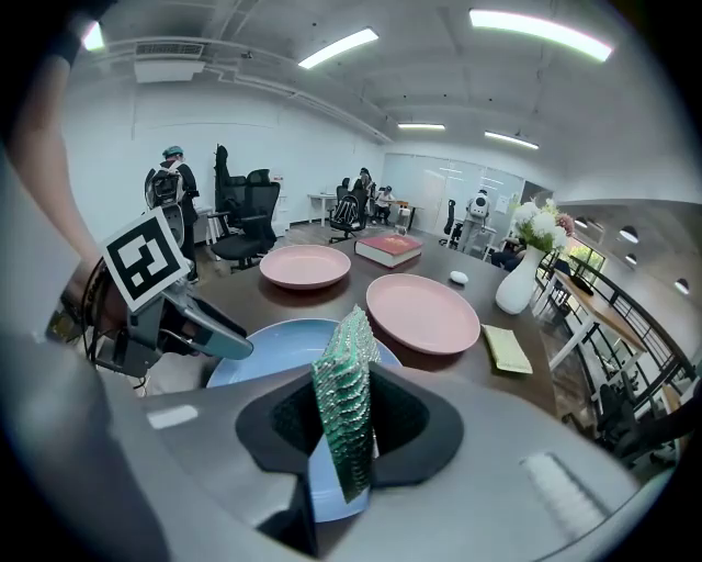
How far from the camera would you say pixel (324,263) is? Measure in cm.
50.1 cm
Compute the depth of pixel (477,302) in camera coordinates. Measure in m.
0.414 m
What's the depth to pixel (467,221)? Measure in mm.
2840 mm
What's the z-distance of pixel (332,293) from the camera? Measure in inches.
15.4 in
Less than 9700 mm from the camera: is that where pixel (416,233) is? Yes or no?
yes
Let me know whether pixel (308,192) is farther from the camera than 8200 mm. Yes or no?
no
